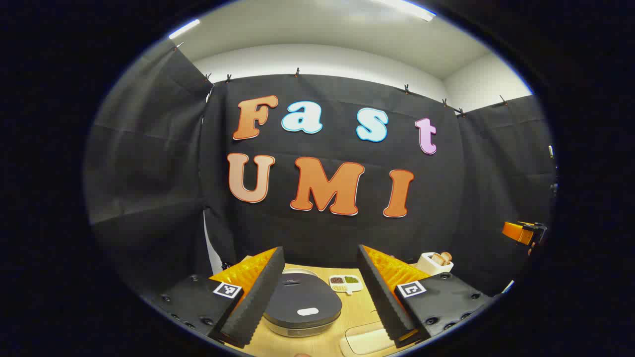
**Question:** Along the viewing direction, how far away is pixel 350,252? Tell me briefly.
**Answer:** Looks like 32.5 inches.

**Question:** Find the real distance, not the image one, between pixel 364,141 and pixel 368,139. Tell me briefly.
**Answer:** Around 1.0 inches.

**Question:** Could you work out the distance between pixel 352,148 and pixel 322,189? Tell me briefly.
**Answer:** Looks like 11.7 inches.

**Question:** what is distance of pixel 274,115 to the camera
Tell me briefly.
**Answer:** 33.2 inches from the camera.

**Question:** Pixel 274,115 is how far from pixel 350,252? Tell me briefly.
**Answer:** Just about 40.1 inches.

